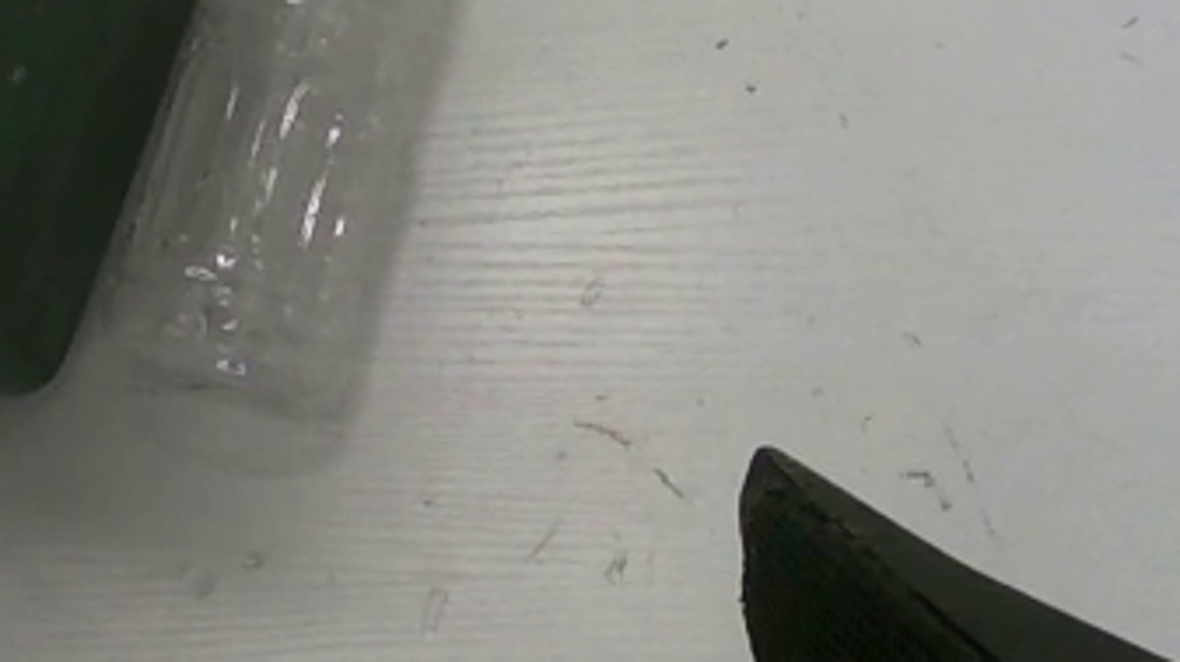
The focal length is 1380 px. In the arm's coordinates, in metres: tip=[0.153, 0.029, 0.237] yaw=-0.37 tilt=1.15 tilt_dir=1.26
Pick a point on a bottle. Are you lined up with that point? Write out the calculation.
Bottle: at (264, 218)
Spot straight below the gripper: (483, 607)
Error right in the image ≈ -0.057 m
Error up in the image ≈ 0.099 m
Image right, in the arm's axes = (cos(yaw), sin(yaw)) = (cos(-0.37), sin(-0.37)) = (0.932, -0.362)
Image up, in the arm's axes = (-sin(yaw), cos(yaw)) = (0.362, 0.932)
Move = error right * image right + error up * image up = -0.057 * (0.932, -0.362) + 0.099 * (0.362, 0.932) = (-0.017, 0.113) m
Goal = tip + move = (0.153, 0.029) + (-0.017, 0.113) = (0.136, 0.142) m
Distance to move = sqrt((-0.017)^2 + 0.113^2) = 0.114 m
Lined up (within 0.02 m)? 0.114 >= 0.02, so no
